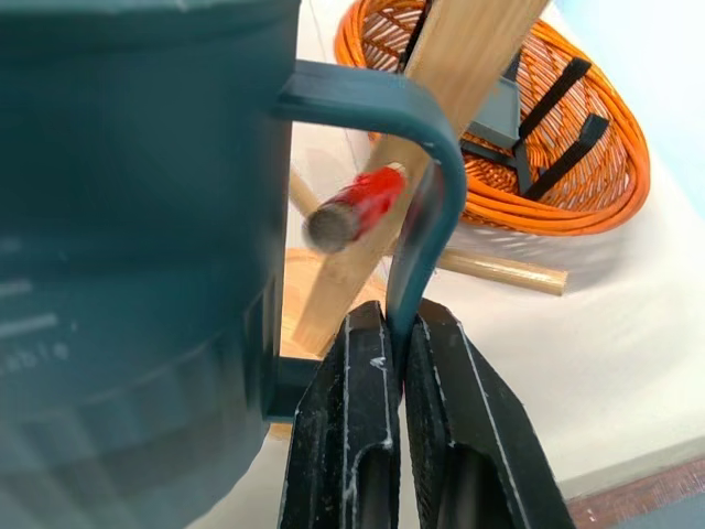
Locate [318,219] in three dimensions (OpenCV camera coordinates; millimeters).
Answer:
(-4, -6, 63)

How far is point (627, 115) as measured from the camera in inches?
12.79

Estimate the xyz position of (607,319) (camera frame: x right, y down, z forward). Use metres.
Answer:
(0.186, 0.039, 0.307)

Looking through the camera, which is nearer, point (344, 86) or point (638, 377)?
point (344, 86)

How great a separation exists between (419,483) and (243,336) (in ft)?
0.125

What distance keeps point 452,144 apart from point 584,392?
26.6 centimetres

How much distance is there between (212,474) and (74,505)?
0.025 meters

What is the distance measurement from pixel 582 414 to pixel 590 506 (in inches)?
2.00

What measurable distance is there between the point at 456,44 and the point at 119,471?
0.106 m

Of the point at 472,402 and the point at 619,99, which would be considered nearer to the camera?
the point at 472,402

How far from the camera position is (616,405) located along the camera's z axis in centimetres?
27.0

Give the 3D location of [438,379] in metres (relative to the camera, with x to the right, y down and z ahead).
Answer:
(0.014, 0.018, 0.067)

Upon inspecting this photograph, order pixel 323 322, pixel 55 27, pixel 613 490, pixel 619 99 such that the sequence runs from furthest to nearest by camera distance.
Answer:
pixel 619 99, pixel 613 490, pixel 323 322, pixel 55 27

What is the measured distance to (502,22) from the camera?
0.086 metres

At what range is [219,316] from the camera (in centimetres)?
7.0

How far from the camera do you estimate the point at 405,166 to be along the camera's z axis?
0.352 ft

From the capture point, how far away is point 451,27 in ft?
0.297

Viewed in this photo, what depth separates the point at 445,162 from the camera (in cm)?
6.4

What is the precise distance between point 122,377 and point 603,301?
33.4 cm

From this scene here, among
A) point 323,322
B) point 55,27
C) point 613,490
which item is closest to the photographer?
point 55,27

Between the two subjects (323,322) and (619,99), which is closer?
(323,322)

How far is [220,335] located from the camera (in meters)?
0.071

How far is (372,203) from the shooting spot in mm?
72
